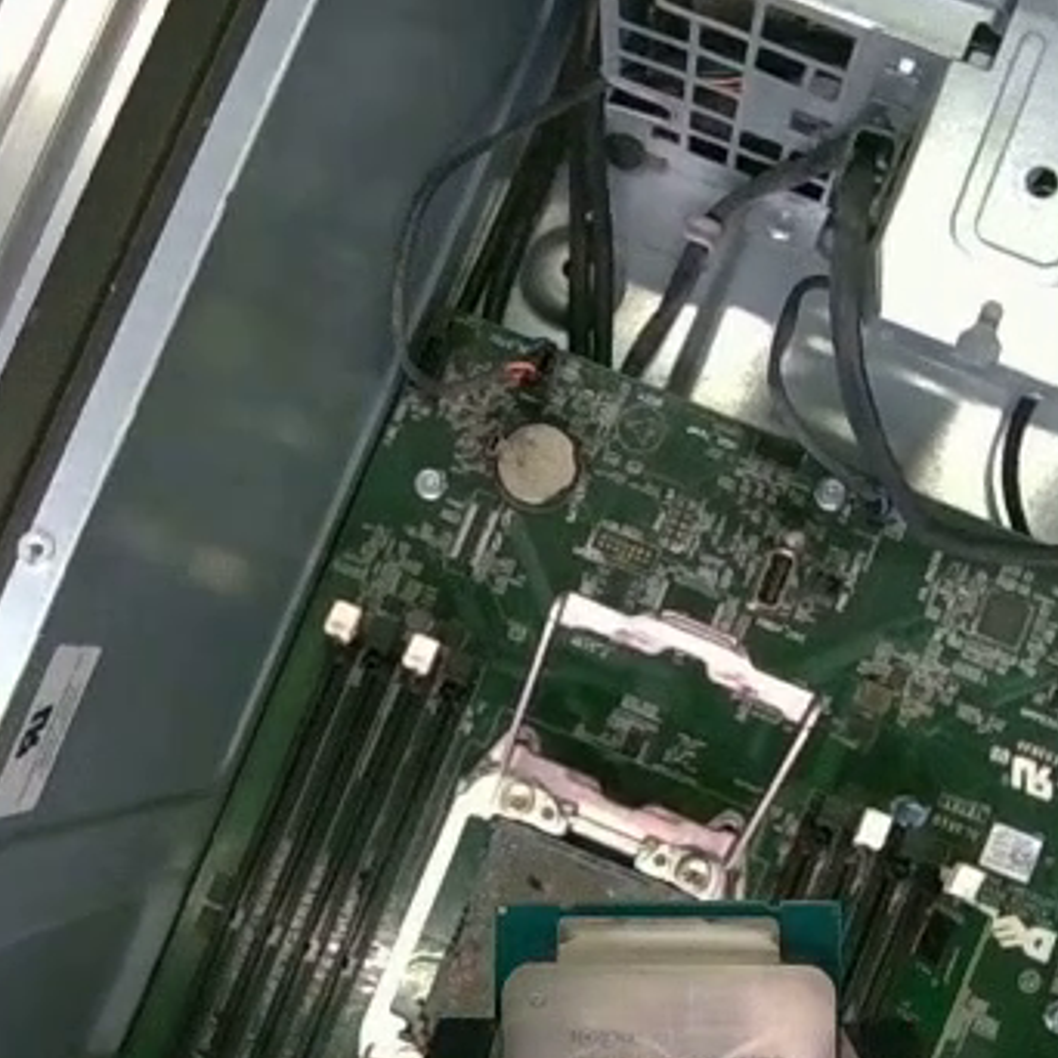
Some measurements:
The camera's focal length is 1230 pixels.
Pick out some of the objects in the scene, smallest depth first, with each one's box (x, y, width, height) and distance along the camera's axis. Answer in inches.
black cable: [390, 80, 216, 316], 11.0 in
black cable: [619, 124, 244, 253], 11.3 in
black memory slot: [851, 866, 89, 152], 11.5 in
black memory slot: [770, 817, 62, 86], 11.6 in
black memory slot: [838, 848, 56, 161], 11.7 in
gray rounded metal part: [495, 421, 83, 86], 12.0 in
black cable: [996, 393, 43, 145], 12.3 in
black cable: [764, 275, 108, 223], 12.4 in

